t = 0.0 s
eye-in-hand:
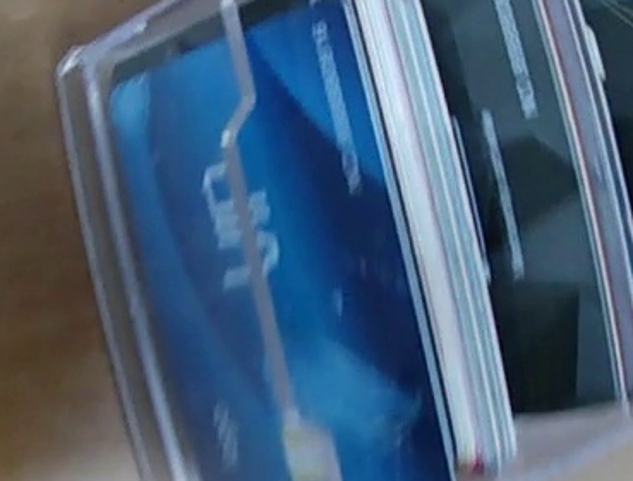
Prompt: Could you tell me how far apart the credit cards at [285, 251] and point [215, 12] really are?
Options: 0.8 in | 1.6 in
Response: 1.6 in

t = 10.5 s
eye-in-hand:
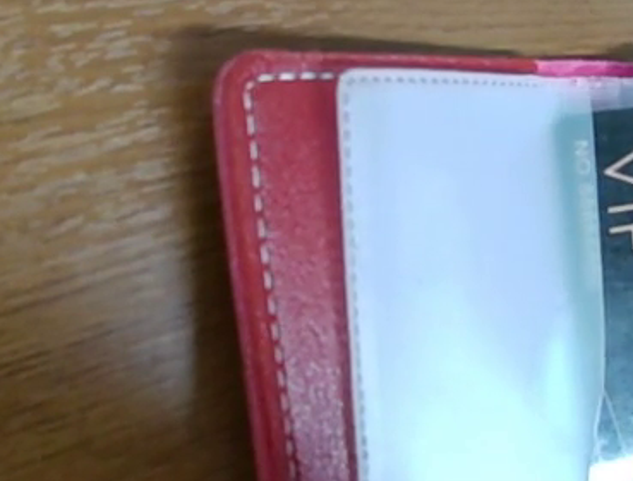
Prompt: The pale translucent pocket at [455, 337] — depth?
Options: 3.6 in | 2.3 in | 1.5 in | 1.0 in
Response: 3.6 in

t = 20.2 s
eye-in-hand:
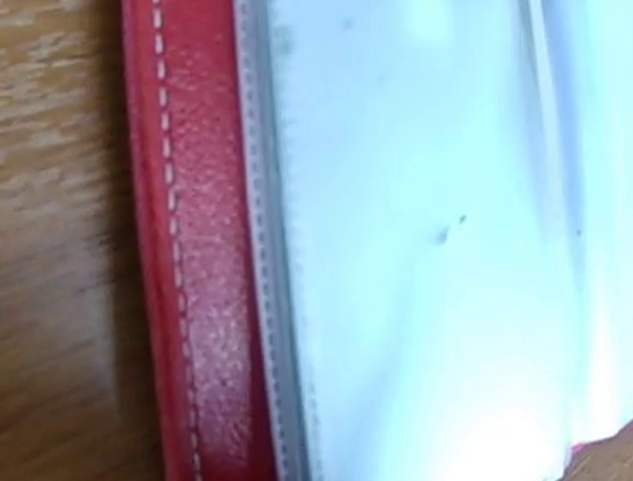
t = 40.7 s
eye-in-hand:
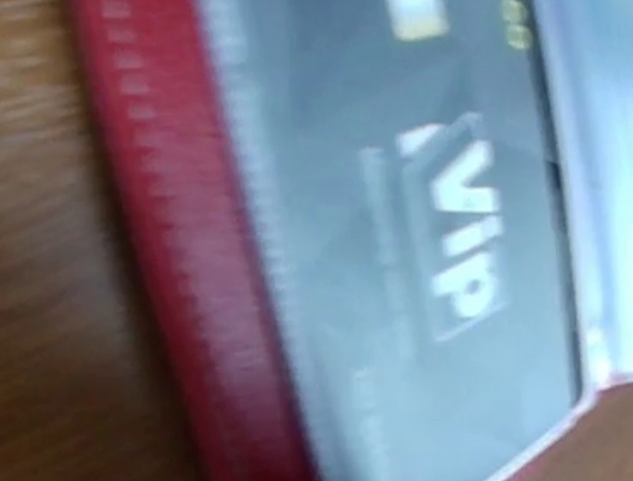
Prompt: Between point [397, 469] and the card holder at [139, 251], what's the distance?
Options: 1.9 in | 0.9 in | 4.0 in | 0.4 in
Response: 1.9 in

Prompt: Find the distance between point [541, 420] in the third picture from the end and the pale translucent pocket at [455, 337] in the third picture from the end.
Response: 0.9 in

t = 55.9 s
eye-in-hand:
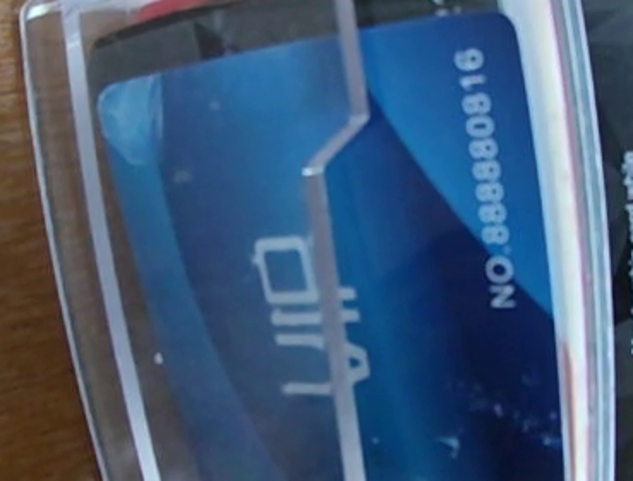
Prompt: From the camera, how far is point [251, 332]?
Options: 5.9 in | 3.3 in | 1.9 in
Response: 3.3 in

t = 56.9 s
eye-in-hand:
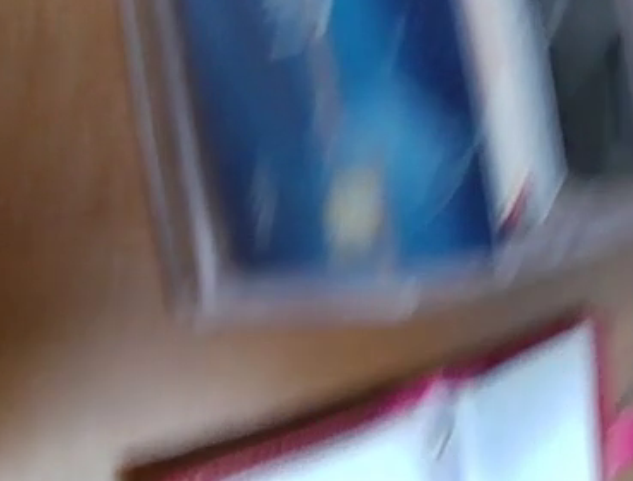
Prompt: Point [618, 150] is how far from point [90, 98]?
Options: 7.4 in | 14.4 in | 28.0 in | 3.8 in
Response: 3.8 in

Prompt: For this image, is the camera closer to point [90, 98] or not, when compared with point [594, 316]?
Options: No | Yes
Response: Yes

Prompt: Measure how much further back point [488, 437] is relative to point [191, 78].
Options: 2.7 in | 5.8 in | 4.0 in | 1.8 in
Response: 1.8 in

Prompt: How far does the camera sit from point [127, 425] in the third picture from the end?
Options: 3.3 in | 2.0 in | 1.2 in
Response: 3.3 in

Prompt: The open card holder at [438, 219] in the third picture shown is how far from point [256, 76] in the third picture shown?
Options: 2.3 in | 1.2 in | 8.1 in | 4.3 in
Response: 1.2 in

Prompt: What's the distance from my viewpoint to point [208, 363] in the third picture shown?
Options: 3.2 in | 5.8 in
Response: 3.2 in

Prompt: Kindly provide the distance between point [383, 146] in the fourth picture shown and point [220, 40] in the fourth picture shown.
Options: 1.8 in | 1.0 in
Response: 1.0 in

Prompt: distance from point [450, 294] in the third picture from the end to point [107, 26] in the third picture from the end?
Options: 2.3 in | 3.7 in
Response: 2.3 in

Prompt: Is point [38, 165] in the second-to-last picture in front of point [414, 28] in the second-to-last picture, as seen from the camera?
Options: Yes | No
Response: No

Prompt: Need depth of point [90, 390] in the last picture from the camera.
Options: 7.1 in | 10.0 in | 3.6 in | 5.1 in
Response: 5.1 in

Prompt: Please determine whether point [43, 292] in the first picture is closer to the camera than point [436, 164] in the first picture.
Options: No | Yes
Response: No

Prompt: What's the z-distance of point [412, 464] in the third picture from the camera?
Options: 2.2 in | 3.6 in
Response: 3.6 in

